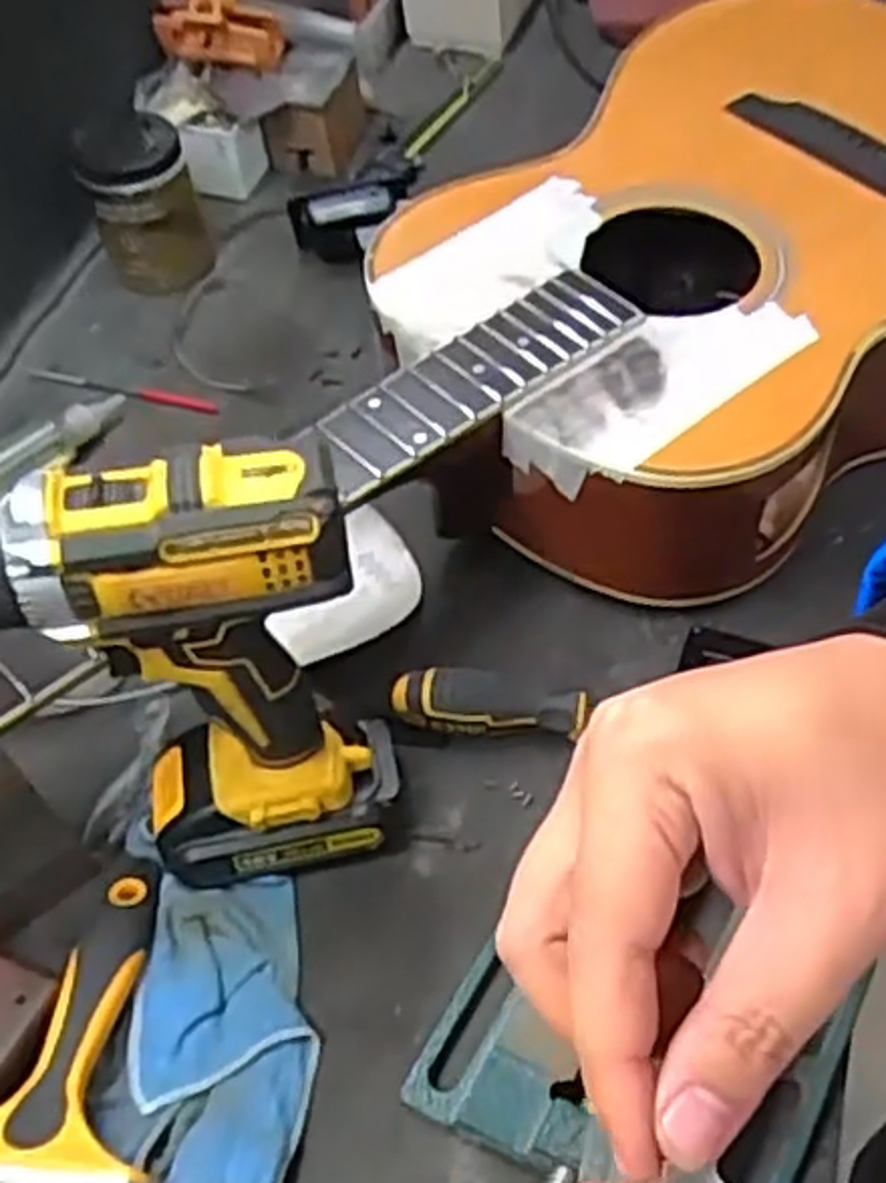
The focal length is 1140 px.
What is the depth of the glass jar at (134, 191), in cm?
76.2
